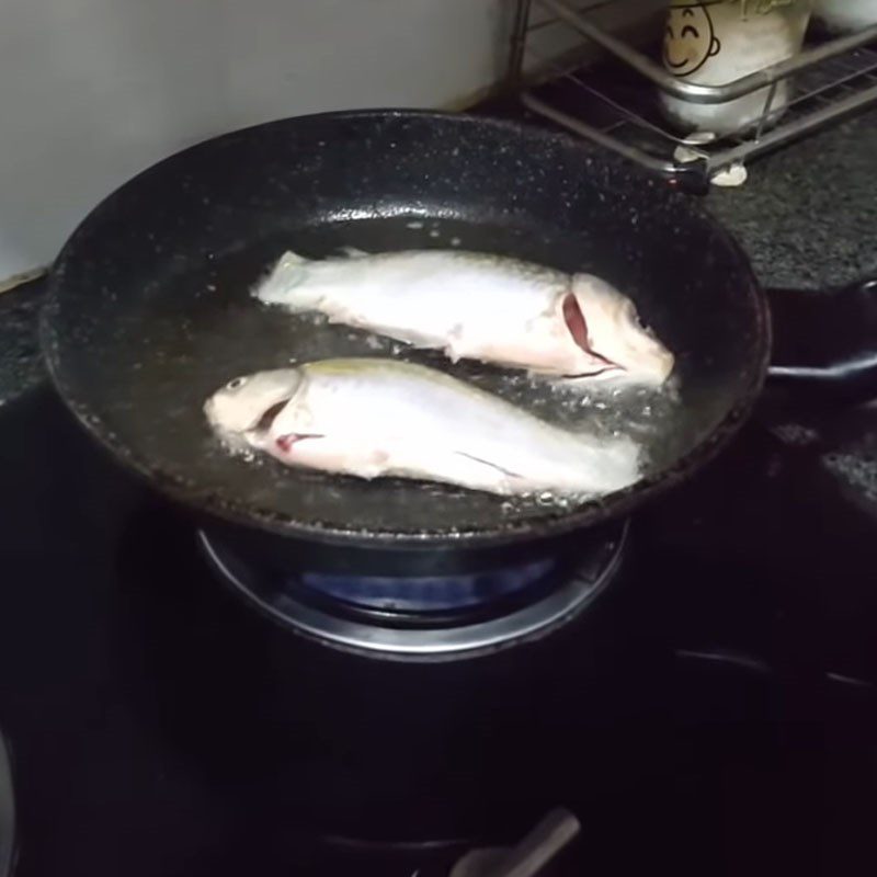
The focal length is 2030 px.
The silver fish at (411, 431) — how long is it?
(A) 16.3 centimeters (B) 32.0 centimeters (C) 122.2 centimeters (D) 62.5 centimeters
Answer:
(A) 16.3 centimeters
Give me the depth of the frying pan at (377, 198).
(A) 50.5 centimeters (B) 28.3 centimeters (C) 90.2 centimeters
Answer:
(C) 90.2 centimeters
Along whichever side is longest, how long is the stove burner?
(A) 14.5 centimeters (B) 24.0 centimeters
Answer:
(A) 14.5 centimeters
